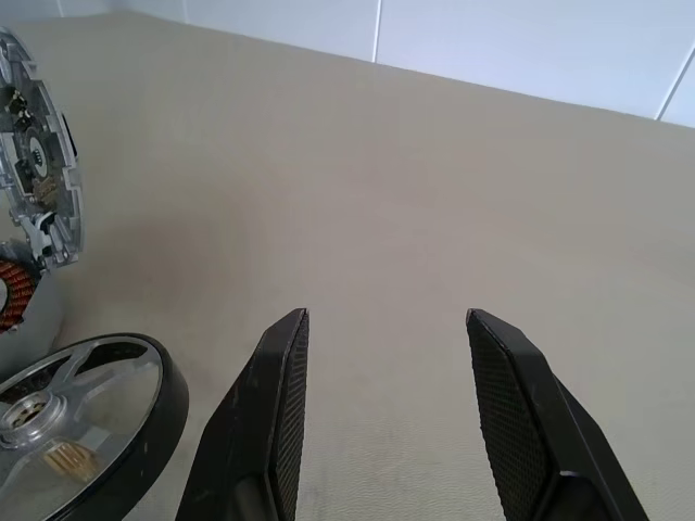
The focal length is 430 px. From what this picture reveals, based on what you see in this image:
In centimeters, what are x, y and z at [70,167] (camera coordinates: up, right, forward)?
(3.3, -9.8, 15.1)

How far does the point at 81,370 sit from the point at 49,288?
0.054 m

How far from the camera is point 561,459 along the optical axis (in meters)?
0.061

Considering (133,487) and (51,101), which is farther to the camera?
(51,101)

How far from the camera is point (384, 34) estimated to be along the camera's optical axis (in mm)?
591

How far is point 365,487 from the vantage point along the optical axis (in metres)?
0.157

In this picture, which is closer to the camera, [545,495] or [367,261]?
[545,495]

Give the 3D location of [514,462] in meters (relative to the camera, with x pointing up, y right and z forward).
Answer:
(-0.035, 0.029, 0.073)

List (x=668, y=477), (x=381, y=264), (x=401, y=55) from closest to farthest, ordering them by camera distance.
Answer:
(x=668, y=477) → (x=381, y=264) → (x=401, y=55)

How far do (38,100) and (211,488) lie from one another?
0.150 metres

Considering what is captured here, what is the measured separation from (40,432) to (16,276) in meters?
0.080

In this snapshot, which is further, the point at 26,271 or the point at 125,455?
the point at 26,271

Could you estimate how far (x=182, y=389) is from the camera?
14.5 centimetres

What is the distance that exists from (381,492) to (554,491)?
11.0cm

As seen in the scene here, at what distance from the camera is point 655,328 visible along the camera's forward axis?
0.233m

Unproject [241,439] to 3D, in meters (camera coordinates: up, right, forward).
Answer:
(-0.026, -0.015, 0.063)

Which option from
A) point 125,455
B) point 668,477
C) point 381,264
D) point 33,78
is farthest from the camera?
point 381,264

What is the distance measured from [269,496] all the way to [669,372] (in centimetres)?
22.9

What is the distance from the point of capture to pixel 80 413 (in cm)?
13.9

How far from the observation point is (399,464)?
0.540 feet

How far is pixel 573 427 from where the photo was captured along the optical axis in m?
0.065

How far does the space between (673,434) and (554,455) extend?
0.572ft

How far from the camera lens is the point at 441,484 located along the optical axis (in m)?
0.160
